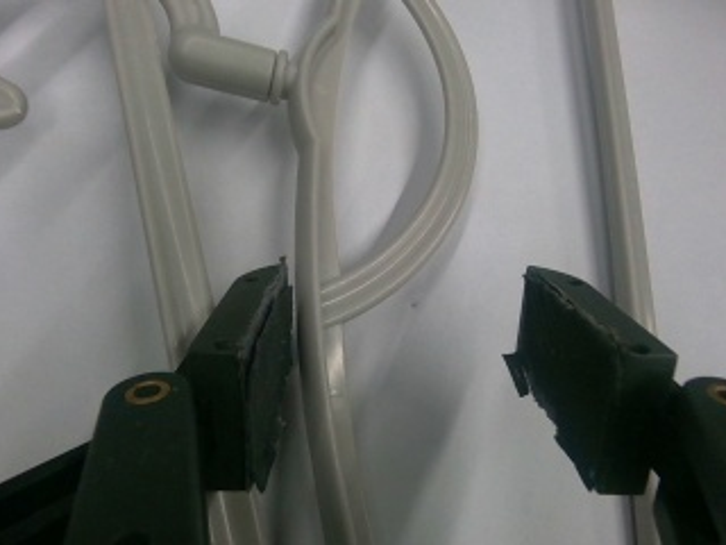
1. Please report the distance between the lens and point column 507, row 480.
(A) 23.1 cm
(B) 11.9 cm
B
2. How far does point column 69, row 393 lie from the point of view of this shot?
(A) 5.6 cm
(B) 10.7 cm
B
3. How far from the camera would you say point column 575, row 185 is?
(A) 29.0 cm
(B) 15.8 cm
B
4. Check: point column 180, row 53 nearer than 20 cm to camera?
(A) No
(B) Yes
B
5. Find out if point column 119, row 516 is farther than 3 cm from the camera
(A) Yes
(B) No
A
